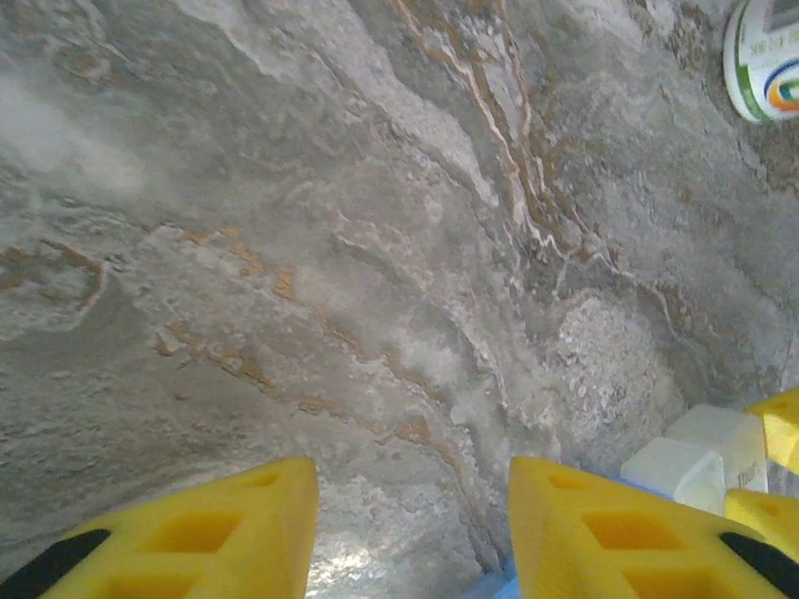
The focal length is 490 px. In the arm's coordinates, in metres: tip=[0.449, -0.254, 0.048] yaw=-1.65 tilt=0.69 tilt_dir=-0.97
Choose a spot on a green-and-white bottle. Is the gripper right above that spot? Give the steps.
Green-and-white bottle: pixel (764, 56)
Where the gripper would land: (348, 443)
Offset right in the picture ≈ 0.159 m
Offset up in the picture ≈ 0.121 m
Picture right, in the arm's axes = (cos(yaw), sin(yaw)) = (cos(-1.65), sin(-1.65)) = (-0.079, -0.997)
Picture up, in the arm's axes = (-sin(yaw), cos(yaw)) = (0.997, -0.079)
Move = offset right × picture right + offset up × picture up = 0.159 × (-0.079, -0.997) + 0.121 × (0.997, -0.079) = (0.108, -0.168) m
Target = tip + move = (0.449, -0.254) + (0.108, -0.168) = (0.557, -0.422) m
Length of the move = √(0.108² + (-0.168)²) = 0.200 m
Lined up (within 0.02 m)? 0.200 ≥ 0.02, so no
